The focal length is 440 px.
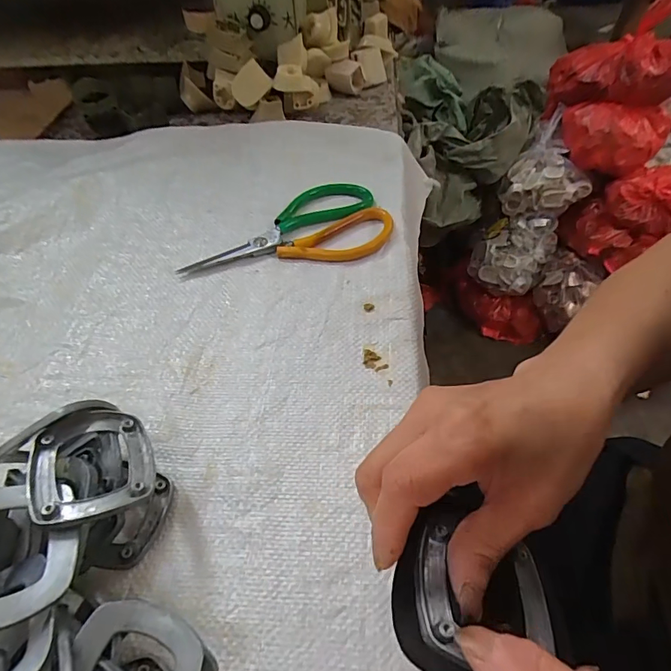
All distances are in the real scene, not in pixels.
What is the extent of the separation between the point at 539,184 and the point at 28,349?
1064mm

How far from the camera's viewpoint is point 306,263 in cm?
38.8

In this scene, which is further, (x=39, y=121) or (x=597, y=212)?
(x=597, y=212)

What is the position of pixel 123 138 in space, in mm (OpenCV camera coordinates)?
(-256, -238, 529)

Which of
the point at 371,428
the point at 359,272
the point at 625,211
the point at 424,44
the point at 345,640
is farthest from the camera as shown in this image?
the point at 424,44

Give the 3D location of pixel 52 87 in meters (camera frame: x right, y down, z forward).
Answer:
(-0.398, -0.349, 0.617)

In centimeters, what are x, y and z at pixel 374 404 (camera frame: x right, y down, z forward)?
(2.6, 4.6, 29.8)

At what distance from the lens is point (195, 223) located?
1.412 feet

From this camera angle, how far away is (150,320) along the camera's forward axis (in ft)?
1.169

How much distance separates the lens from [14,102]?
2.011 ft

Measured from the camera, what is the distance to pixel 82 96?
547 millimetres

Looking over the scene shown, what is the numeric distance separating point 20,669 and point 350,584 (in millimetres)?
145

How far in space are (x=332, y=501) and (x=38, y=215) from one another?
39.9cm

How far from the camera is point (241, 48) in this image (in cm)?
54.8

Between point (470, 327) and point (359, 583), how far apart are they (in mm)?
1079

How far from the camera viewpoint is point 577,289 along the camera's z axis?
1.061m

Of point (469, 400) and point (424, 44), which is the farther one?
point (424, 44)

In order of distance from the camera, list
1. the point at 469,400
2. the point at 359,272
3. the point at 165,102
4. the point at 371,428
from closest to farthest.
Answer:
the point at 469,400
the point at 371,428
the point at 359,272
the point at 165,102

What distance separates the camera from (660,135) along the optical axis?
0.995 metres

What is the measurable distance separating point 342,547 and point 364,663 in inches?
2.05

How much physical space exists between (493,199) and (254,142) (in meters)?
0.840

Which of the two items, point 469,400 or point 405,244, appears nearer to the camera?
point 469,400

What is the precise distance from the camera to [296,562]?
0.782 feet
